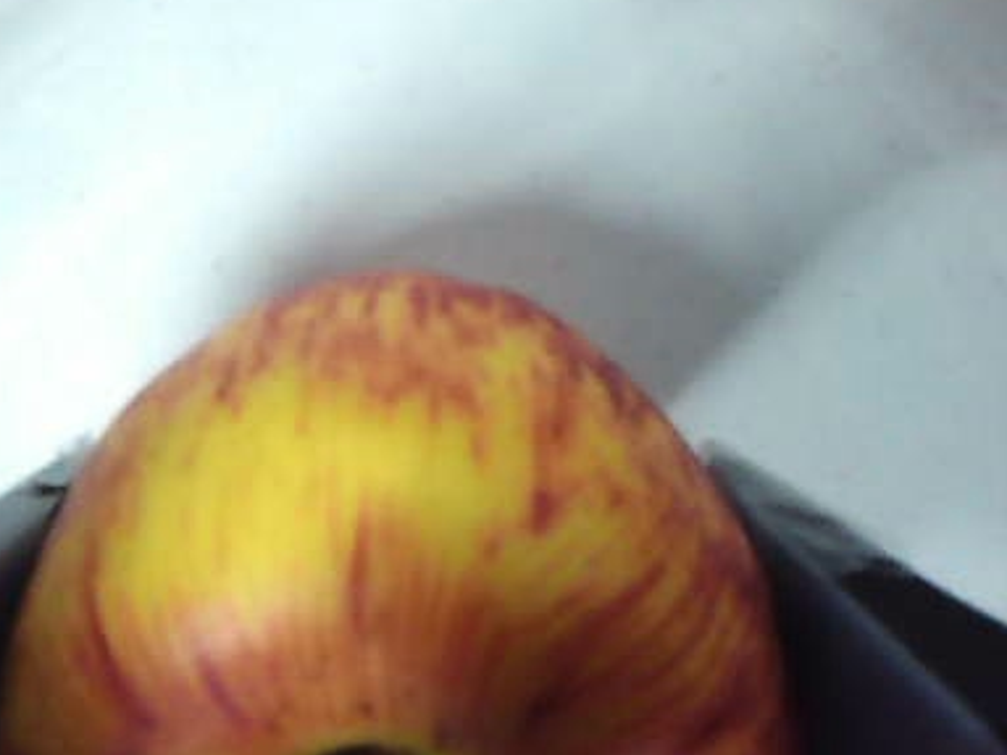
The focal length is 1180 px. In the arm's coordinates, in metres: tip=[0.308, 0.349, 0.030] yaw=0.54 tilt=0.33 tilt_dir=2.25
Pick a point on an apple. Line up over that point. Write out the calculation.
Apple: at (393, 680)
Where the gripper would land: (398, 481)
Offset right in the image ≈ 0.002 m
Offset up in the image ≈ 0.000 m
Image right, in the arm's axes = (cos(yaw), sin(yaw)) = (cos(0.54), sin(0.54)) = (0.858, 0.514)
Image up, in the arm's axes = (-sin(yaw), cos(yaw)) = (-0.514, 0.858)
Move = offset right × image right + offset up × image up = 0.002 × (0.858, 0.514) + 0.000 × (-0.514, 0.858) = (0.002, 0.001) m
Goal = tip + move = (0.308, 0.349) + (0.002, 0.001) = (0.310, 0.350) m
Distance to move = √(0.002² + 0.001²) = 0.002 m
Lined up before moving (within 0.02 m)? 0.002 < 0.02, so yes
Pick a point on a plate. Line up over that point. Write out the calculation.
Plate: at (67, 19)
Where the gripper would land: (398, 481)
Offset right in the image ≈ -0.037 m
Offset up in the image ≈ 0.051 m
Image right, in the arm's axes = (cos(yaw), sin(yaw)) = (cos(0.54), sin(0.54)) = (0.858, 0.514)
Image up, in the arm's axes = (-sin(yaw), cos(yaw)) = (-0.514, 0.858)
Move = offset right × image right + offset up × image up = -0.037 × (0.858, 0.514) + 0.051 × (-0.514, 0.858) = (-0.058, 0.025) m
Goal = tip + move = (0.308, 0.349) + (-0.058, 0.025) = (0.250, 0.374) m
Distance to move = √((-0.058)² + 0.025²) = 0.063 m
Lined up before moving (within 0.02 m)? 0.063 ≥ 0.02, so no
